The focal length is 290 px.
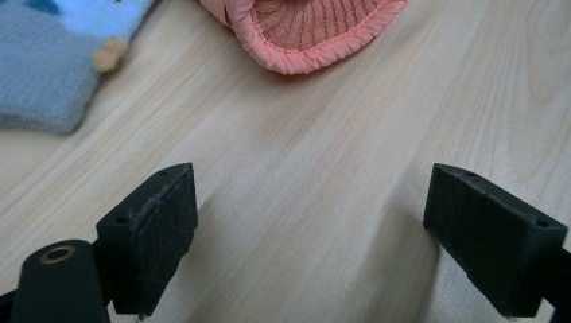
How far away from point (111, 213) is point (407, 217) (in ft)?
0.304

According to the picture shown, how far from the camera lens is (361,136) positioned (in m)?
0.121

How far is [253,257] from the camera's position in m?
0.098

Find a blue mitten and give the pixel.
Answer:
(54,61)

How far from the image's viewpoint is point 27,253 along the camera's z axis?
3.86 inches

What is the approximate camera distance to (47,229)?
0.102 meters

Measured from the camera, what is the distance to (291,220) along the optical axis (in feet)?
0.343

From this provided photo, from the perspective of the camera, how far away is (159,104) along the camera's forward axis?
12.7 cm

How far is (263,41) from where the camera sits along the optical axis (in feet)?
0.356

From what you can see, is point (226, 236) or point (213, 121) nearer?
point (226, 236)

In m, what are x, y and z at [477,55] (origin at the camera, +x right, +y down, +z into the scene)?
(0.095, -0.052, 0.143)

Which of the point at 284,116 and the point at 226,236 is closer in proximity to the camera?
the point at 226,236

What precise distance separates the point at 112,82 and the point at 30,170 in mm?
49

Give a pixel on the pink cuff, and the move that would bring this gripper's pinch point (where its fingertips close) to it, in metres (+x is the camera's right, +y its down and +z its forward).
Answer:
(310, 34), offset (0.001, -0.060, 0.006)

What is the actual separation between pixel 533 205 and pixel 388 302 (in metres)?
0.068

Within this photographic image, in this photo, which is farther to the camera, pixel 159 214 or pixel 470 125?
pixel 470 125

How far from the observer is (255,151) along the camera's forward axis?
0.117 metres

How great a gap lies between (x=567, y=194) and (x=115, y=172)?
173 millimetres

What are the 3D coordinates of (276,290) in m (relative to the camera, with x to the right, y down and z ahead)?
(-0.003, 0.041, 0.094)
